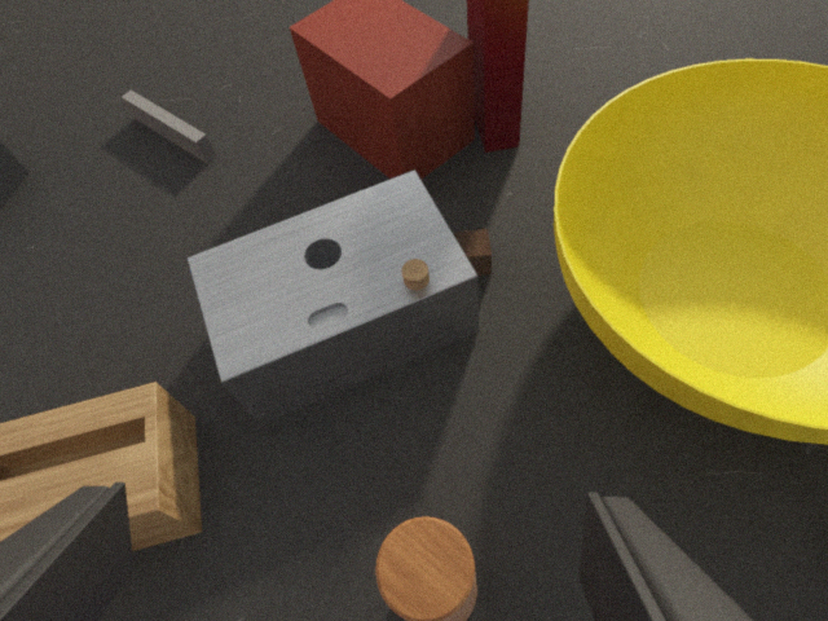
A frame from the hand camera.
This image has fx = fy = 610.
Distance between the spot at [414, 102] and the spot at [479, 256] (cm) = 9.7
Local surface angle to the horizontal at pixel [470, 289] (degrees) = 90
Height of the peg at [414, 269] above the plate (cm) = 0.8
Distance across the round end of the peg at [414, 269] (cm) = 1.3
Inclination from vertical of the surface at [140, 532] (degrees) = 0
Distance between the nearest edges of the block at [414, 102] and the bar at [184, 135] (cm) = 7.6
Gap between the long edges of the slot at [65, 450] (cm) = 1.3
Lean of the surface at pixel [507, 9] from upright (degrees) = 0
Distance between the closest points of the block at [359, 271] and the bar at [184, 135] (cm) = 12.7
